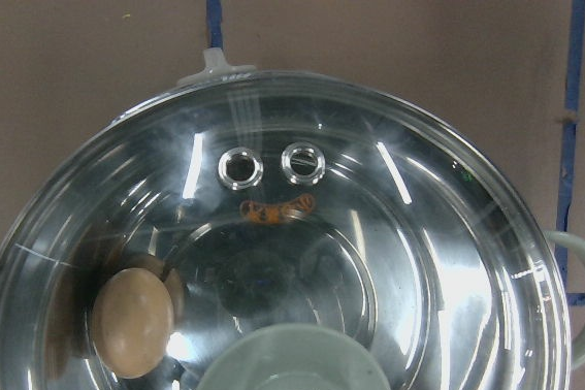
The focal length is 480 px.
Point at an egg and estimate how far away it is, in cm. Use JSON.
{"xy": [132, 319], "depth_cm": 25.0}
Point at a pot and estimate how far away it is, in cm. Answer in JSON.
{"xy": [295, 196], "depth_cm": 27.0}
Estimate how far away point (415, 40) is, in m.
0.309
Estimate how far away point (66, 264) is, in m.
0.206
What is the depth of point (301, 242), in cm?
28.8
